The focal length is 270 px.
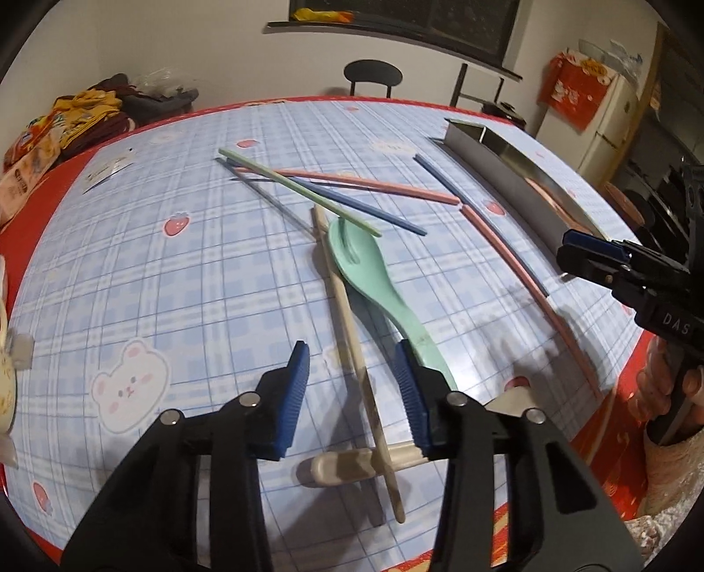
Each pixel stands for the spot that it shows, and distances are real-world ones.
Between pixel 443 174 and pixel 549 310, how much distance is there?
0.188 m

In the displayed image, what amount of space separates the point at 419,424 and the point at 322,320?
98 mm

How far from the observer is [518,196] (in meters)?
0.268

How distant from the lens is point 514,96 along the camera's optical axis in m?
1.291

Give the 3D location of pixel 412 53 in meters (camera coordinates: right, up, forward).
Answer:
(0.299, 1.143, 0.974)

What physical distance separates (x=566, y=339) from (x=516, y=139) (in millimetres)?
566

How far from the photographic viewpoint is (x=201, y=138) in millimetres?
302

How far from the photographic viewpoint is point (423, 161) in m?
0.300

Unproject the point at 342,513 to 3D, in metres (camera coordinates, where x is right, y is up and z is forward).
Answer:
(-0.005, -0.112, 0.095)

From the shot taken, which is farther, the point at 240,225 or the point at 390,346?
the point at 240,225

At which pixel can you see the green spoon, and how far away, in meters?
(374,273), 0.173 meters

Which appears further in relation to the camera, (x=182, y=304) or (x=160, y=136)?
(x=160, y=136)

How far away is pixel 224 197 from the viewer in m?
0.222

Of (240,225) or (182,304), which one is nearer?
(182,304)

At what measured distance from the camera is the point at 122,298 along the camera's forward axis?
145 millimetres

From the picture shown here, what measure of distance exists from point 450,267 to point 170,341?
0.204 meters

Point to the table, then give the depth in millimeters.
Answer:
(176,273), 166 millimeters

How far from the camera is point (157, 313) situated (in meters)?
0.145

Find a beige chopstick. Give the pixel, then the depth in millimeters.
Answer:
(352, 325), 155 millimeters

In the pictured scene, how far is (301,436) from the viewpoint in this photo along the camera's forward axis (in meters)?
0.119
